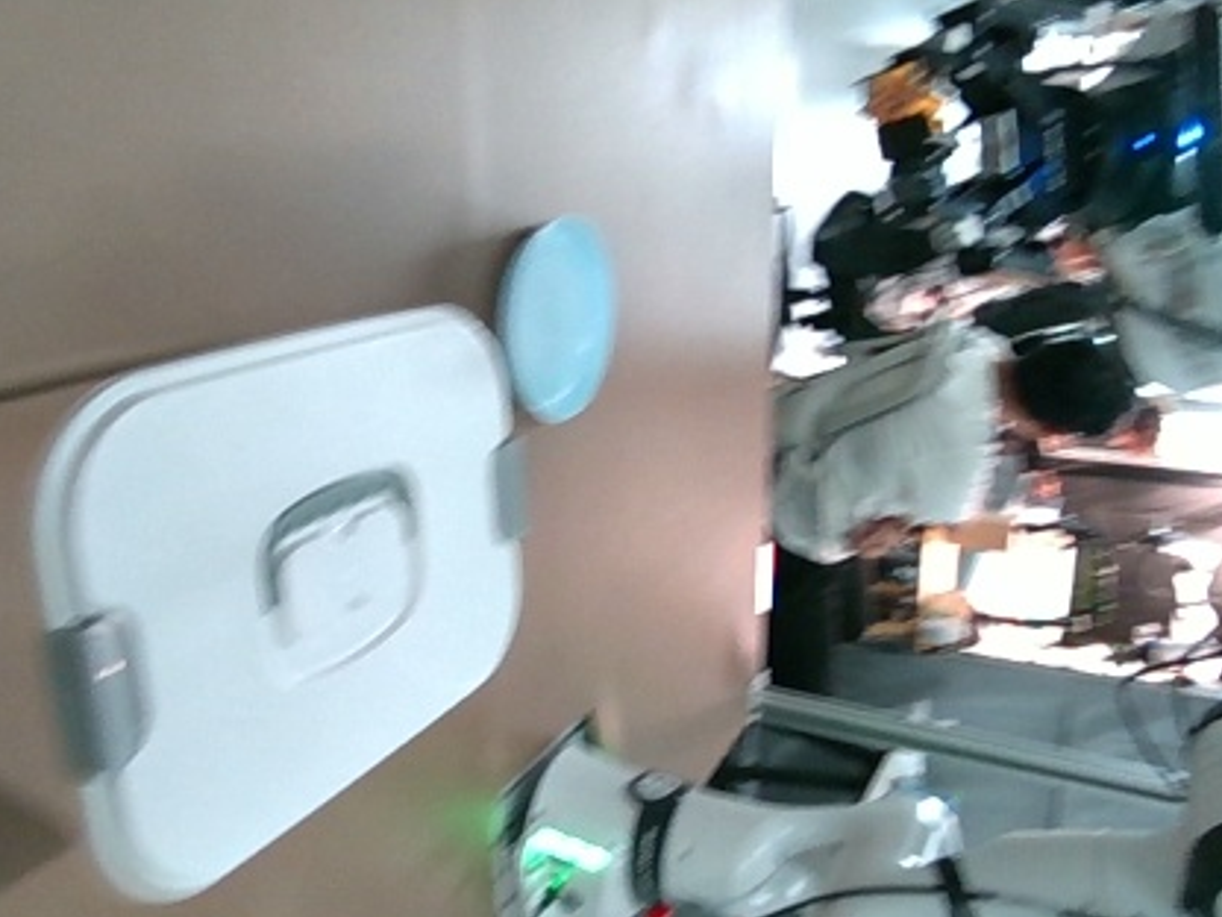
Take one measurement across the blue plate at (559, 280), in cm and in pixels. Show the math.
Actual size ≈ 18.0 cm
Edges: (556, 221), (556, 421)
Size in the image = 421 − 221 = 200 px
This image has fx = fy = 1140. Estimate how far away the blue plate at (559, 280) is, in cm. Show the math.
Depth = focal length × actual size / size in the image = 1140 × 18.0 / 200 = 102.6 cm
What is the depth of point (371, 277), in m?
0.823
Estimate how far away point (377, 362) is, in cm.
59.3
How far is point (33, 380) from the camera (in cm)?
59.0
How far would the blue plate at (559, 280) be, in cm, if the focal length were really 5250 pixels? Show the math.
Depth = focal length × actual size / size in the image = 5250 × 18.0 / 200 = 472.5 cm
